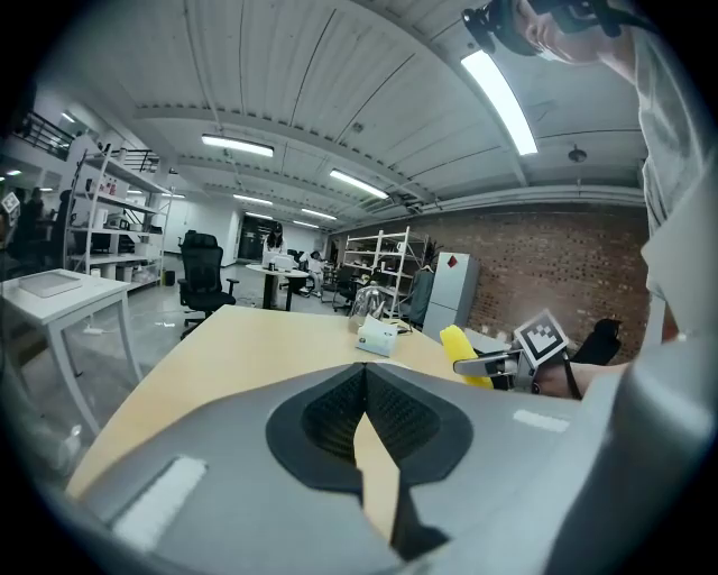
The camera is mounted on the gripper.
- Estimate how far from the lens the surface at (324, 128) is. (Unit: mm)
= 1883
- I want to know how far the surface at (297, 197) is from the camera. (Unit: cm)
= 465.9
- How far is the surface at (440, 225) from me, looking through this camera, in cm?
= 331.6
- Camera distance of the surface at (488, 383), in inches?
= 9.5
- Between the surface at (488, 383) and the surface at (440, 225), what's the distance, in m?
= 3.675
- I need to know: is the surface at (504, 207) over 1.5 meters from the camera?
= yep
